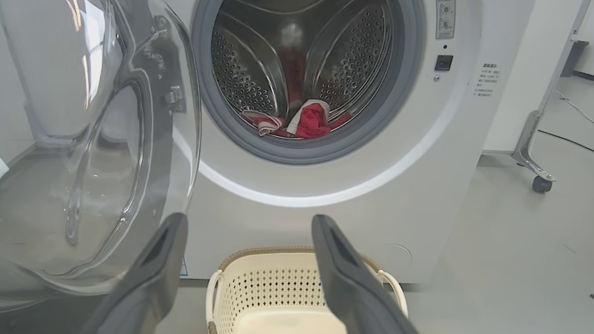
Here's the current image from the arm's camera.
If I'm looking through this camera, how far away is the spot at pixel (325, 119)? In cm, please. About 54.9 cm
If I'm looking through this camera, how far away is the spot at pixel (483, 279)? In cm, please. About 70.5 cm
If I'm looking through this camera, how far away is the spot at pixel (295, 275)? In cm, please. About 55.3 cm
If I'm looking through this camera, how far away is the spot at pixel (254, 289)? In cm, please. About 54.6 cm
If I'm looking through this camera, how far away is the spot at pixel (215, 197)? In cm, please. About 50.0 cm
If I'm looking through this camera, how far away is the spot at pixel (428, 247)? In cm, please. About 58.5 cm
